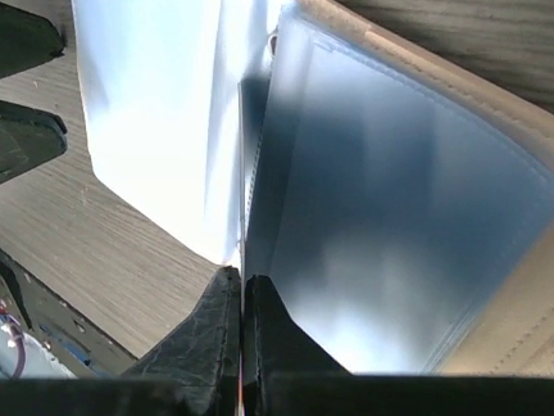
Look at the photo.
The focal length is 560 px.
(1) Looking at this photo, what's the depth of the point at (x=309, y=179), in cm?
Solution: 12.8 cm
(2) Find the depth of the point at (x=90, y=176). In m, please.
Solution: 0.242 m
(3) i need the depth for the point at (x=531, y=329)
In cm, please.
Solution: 11.0 cm
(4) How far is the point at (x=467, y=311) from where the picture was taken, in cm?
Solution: 11.4 cm
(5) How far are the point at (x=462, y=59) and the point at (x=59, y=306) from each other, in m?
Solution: 0.364 m
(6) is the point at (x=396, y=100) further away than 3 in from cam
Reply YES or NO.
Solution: YES
